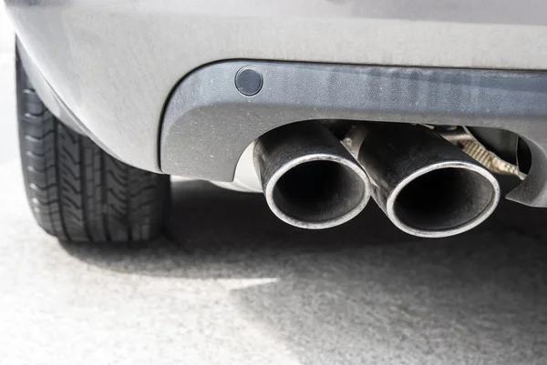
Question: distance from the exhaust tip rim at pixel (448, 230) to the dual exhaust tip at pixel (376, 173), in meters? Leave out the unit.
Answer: 0.073

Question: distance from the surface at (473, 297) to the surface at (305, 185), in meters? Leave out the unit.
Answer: 0.317

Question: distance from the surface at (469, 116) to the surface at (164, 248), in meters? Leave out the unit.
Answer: 0.588

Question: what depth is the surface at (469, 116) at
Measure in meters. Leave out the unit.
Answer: 0.806

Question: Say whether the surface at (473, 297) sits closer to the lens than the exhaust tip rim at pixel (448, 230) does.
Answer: no

